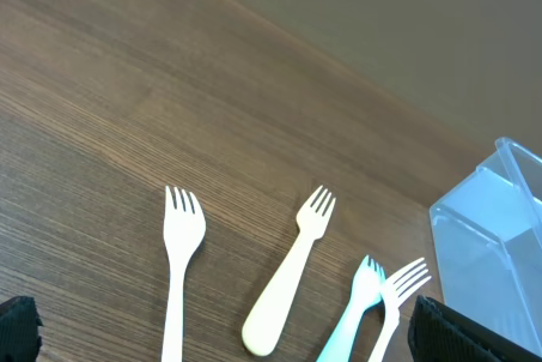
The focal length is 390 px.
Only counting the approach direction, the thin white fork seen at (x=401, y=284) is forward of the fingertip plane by 16.0 centimetres.
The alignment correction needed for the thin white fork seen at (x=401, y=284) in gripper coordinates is 13.6 centimetres to the right and 13.2 centimetres down.
